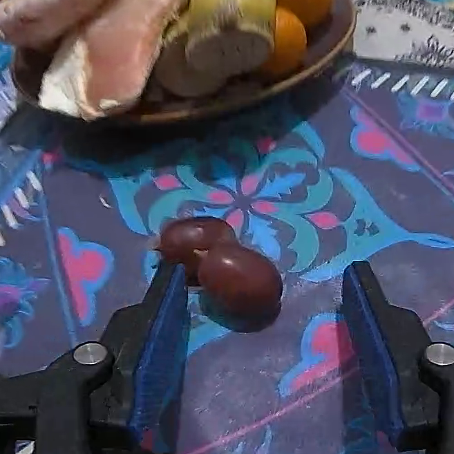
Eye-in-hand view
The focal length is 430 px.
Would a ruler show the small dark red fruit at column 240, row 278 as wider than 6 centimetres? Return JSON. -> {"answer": false}
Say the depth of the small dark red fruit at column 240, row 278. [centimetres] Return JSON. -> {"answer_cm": 12}
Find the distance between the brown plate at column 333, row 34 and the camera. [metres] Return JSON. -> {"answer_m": 0.20}
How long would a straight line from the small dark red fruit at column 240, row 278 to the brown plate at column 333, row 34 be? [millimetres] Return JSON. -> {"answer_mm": 133}
